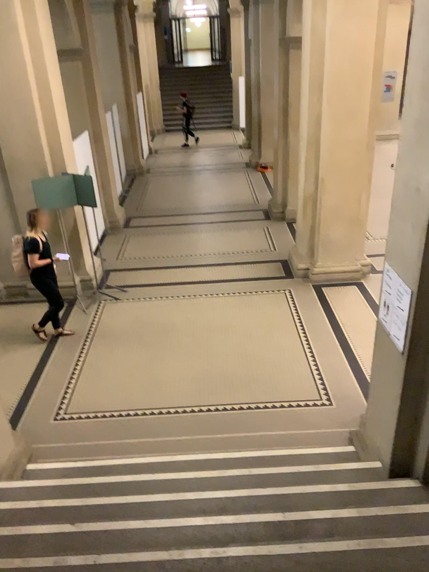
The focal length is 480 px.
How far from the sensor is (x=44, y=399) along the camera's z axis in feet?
16.0

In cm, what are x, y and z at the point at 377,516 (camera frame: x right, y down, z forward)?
(97, 140, 281)

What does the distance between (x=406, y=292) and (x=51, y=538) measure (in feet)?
8.34

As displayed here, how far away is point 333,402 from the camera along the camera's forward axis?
461cm

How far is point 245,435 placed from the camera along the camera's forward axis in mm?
4230

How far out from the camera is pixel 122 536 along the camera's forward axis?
2.72m

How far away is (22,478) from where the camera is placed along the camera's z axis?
11.7 feet

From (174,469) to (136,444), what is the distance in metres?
0.69

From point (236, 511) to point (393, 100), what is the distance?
265 cm

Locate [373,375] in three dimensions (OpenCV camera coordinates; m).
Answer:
(1.13, 0.67, 3.36)

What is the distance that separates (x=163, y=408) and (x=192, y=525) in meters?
1.94

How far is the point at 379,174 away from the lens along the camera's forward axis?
9.95ft

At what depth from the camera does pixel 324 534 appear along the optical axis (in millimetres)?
2656

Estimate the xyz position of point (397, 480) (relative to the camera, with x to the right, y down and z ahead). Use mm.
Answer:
(1257, 1370, 3246)

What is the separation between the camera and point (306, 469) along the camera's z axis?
3518mm

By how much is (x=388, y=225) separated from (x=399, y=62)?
3.16 feet

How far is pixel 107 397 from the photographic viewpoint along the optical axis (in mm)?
4891
